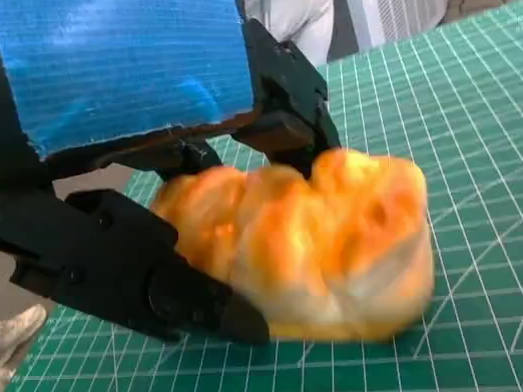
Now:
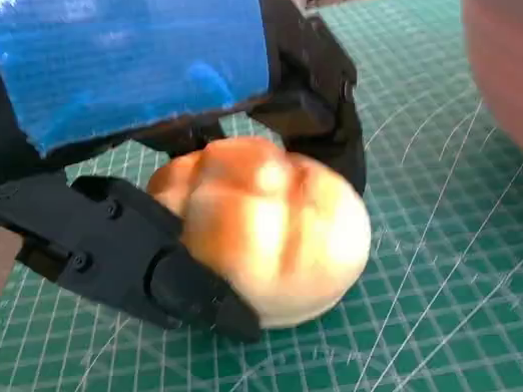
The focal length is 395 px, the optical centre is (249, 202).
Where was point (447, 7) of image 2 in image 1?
out of view
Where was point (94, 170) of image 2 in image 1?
hidden
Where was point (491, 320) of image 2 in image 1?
out of view
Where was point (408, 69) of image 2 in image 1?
out of view
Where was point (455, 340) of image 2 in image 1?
out of view
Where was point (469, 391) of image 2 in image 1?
out of view
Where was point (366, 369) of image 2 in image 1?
out of view
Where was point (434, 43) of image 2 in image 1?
out of view
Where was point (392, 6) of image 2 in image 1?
out of view
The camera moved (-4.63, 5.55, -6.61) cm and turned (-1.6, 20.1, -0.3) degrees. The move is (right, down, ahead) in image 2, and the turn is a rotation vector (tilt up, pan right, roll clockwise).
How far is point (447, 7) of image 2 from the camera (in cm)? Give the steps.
Same point in image 1: out of view, so can't triangulate
Depth by eye ≈ 31.2 cm
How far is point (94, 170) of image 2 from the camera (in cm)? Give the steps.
Same point in image 1: hidden, so can't triangulate
Depth by eye ≈ 23.7 cm
